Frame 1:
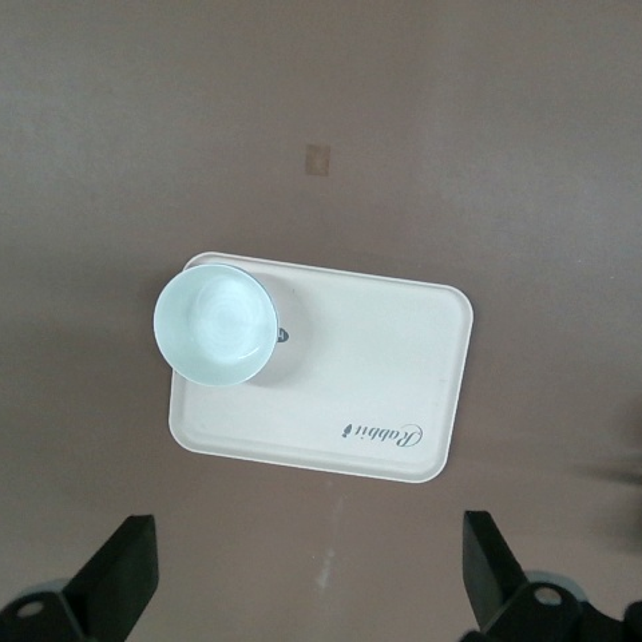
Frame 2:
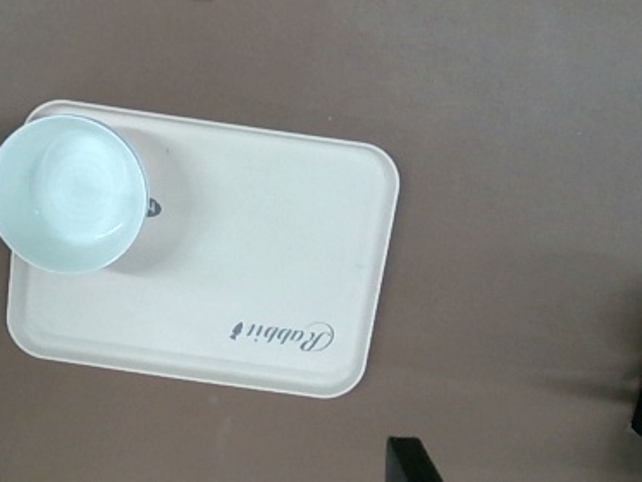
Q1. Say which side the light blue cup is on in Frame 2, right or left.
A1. left

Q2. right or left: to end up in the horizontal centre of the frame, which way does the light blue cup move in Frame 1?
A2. right

